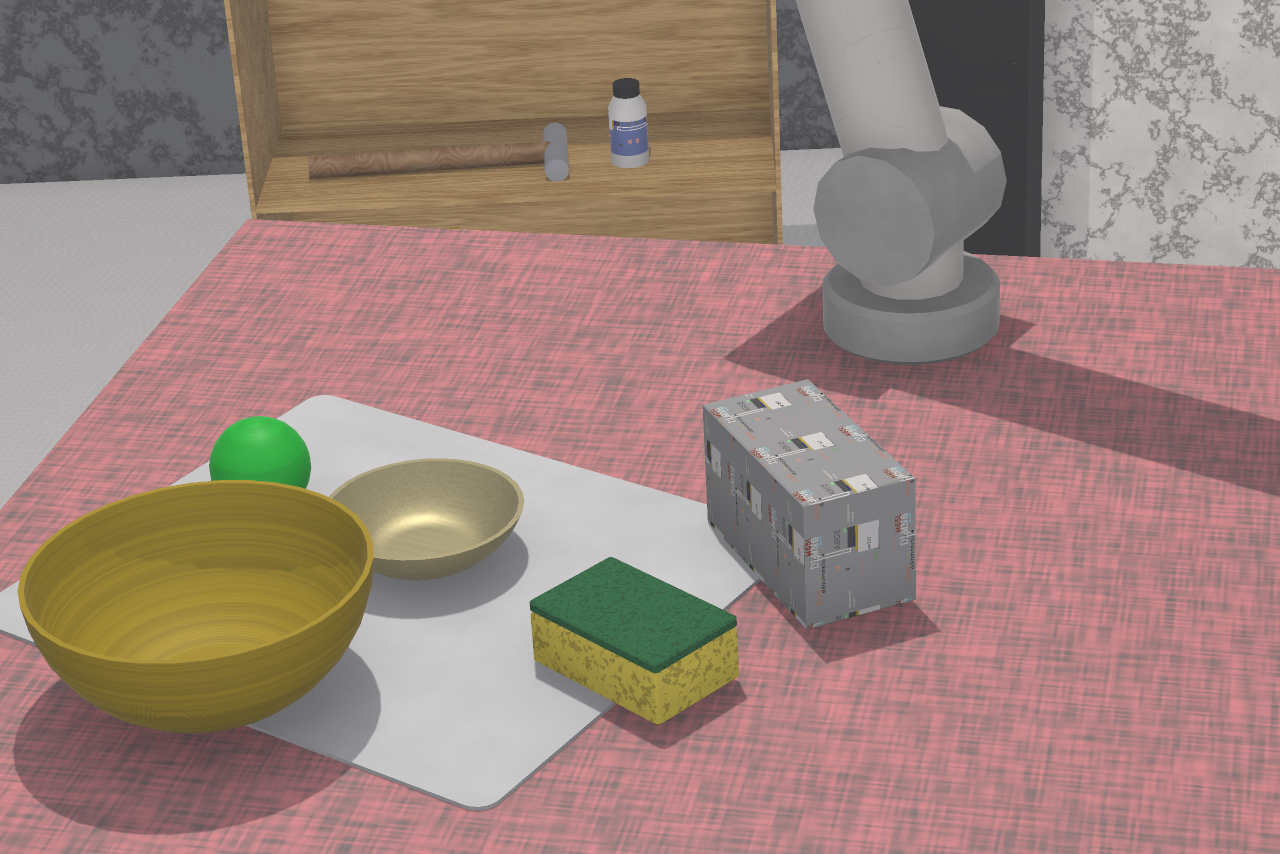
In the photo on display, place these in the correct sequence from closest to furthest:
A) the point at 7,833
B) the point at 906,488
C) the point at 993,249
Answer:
the point at 7,833 < the point at 906,488 < the point at 993,249

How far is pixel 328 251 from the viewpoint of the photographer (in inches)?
74.24

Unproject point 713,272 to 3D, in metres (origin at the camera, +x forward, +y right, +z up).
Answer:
(1.824, 0.048, 0.102)

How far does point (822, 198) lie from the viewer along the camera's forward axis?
5.500 ft

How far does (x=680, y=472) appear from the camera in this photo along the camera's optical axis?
1.588 metres

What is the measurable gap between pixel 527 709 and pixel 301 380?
0.408 m

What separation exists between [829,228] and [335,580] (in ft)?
1.390

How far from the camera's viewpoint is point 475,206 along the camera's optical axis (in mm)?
3311

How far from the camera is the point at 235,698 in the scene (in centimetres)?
132.0

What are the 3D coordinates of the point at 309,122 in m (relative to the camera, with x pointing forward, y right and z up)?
(3.263, -0.390, 0.359)

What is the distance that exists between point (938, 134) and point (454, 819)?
1.890 feet

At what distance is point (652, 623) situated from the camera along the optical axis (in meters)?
1.373

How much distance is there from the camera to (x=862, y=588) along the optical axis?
4.697ft

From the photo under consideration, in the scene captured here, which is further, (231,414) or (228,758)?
(231,414)

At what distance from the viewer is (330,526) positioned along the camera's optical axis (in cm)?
143.1

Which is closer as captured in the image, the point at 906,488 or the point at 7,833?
the point at 7,833

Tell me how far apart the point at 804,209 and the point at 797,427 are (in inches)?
91.90
